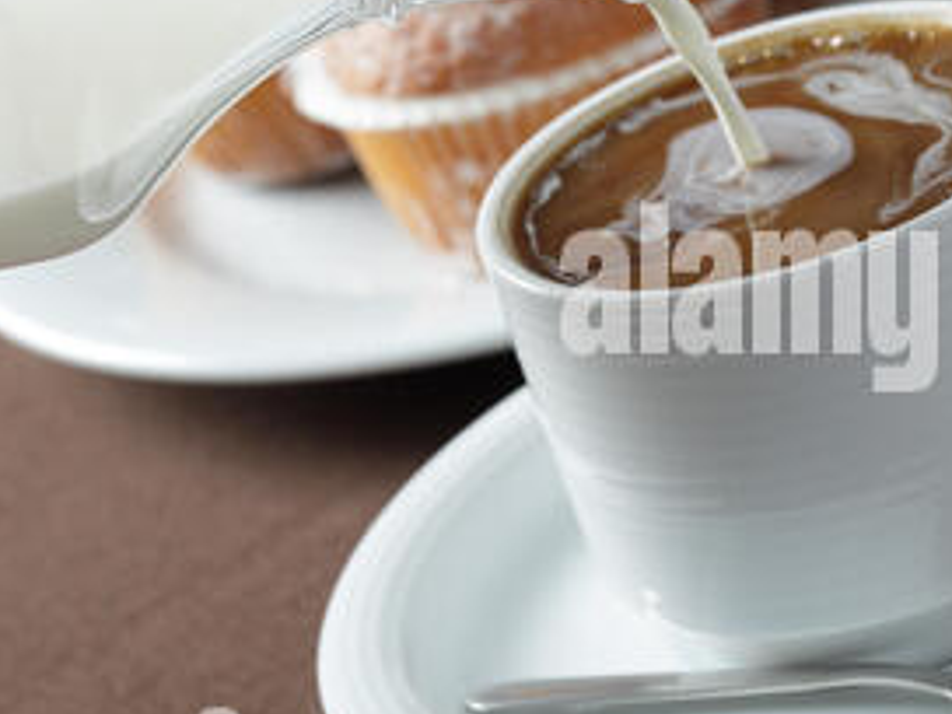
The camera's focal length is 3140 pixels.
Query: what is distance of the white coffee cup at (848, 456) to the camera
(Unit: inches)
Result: 14.8 inches
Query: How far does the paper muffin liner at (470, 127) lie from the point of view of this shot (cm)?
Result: 55.5 centimetres
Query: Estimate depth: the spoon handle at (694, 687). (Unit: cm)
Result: 39.6 centimetres
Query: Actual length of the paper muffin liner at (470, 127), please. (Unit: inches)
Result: 3.0 inches
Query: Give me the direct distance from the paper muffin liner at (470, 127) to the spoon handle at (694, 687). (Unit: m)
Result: 0.184 metres
